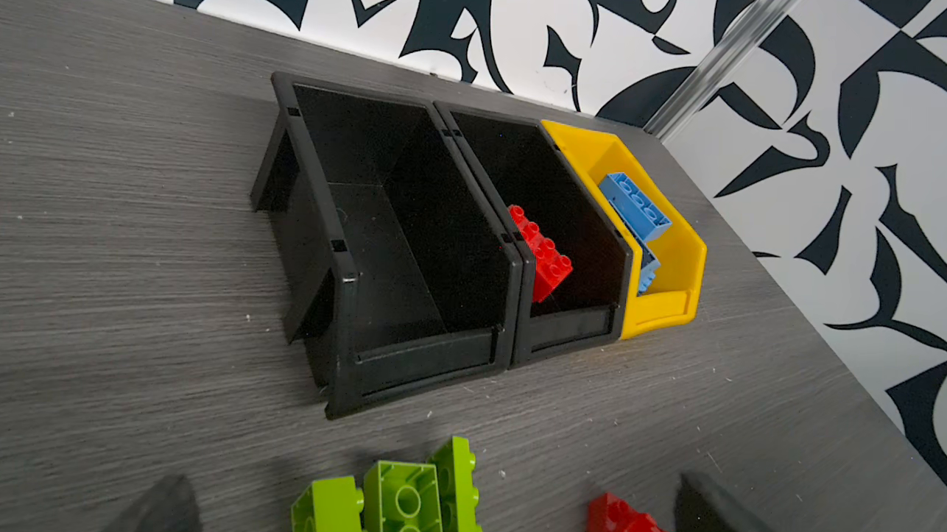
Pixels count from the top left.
Operator: The lime green lego at (453, 458) and the outer black bin at (400, 259): which one is farther from the gripper's fingertips?
Robot: The outer black bin.
Operator: If the outer black bin at (400, 259) were slid to the lime green plastic brick at (400, 502), which way would it move in the image, down or up?
Robot: Down.
Operator: Is the lime green plastic brick at (400, 502) positioned to the right of the end effector?
Robot: No.
